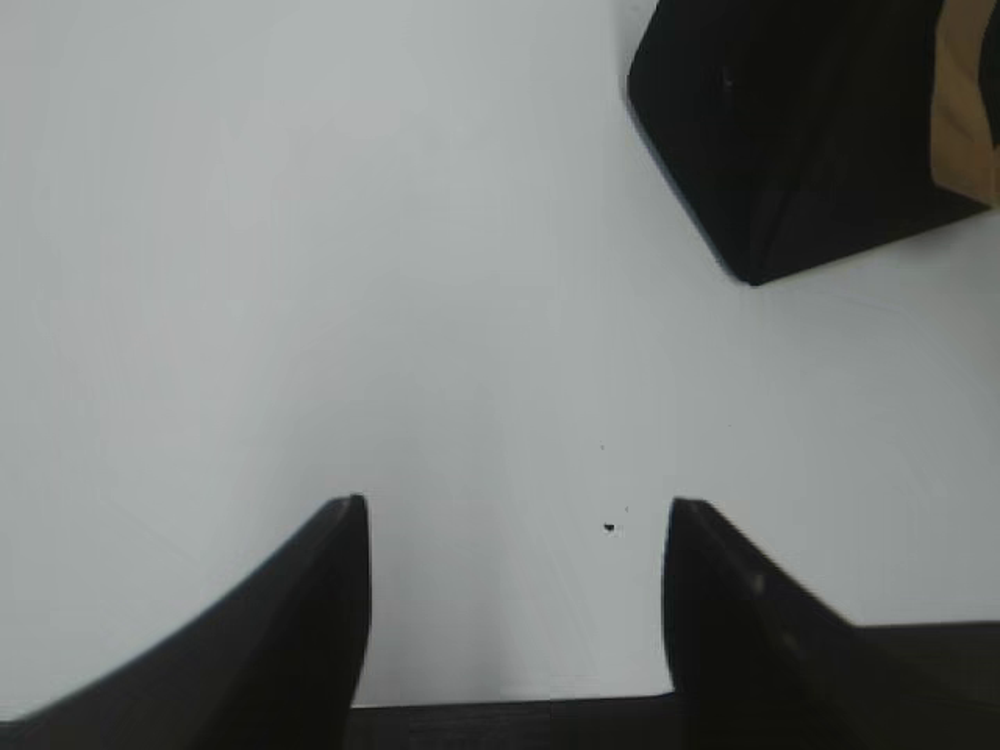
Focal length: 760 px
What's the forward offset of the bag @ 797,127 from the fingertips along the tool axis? ~7.7 in
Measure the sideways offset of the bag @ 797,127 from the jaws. Right 4.1 in
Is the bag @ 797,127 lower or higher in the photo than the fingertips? Higher
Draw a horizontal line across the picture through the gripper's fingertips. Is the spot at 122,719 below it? Yes
